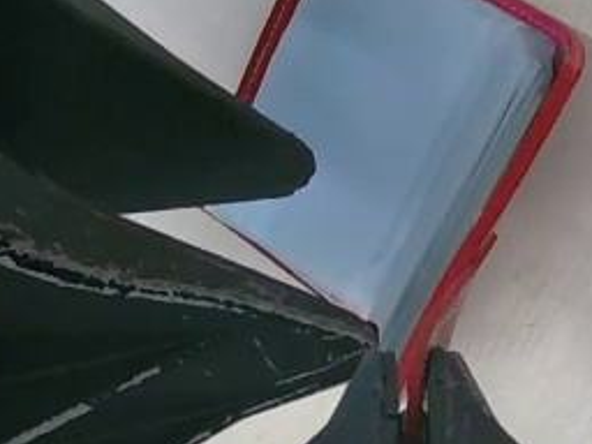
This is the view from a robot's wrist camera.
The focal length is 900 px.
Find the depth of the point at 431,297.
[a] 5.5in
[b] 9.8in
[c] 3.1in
[b]

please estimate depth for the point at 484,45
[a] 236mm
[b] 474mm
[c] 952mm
[a]

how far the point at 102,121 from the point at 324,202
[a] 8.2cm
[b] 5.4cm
[a]

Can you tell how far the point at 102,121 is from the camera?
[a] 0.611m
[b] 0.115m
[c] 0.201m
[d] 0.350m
[c]

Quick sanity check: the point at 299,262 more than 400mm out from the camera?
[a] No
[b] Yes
[a]

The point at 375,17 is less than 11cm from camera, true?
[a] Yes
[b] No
[b]

